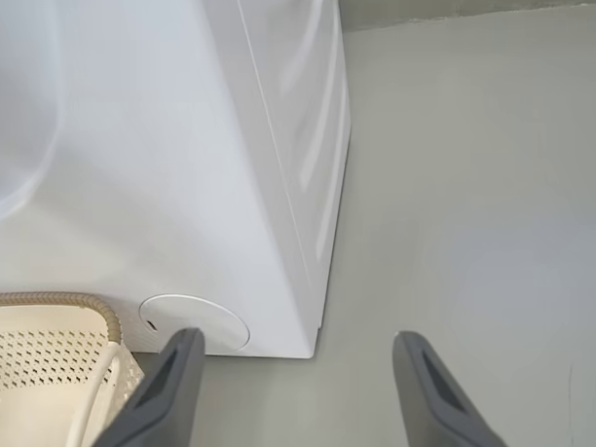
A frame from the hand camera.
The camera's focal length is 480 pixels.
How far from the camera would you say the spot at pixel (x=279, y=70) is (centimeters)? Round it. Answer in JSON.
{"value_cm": 36}
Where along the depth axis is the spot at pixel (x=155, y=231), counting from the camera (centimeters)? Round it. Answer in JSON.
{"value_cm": 35}
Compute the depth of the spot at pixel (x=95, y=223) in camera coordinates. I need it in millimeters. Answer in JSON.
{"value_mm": 352}
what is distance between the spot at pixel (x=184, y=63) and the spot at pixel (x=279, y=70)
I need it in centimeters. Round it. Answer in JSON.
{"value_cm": 12}
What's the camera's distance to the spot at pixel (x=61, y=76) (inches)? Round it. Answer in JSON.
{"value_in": 10}
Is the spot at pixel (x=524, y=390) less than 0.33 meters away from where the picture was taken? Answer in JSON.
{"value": false}
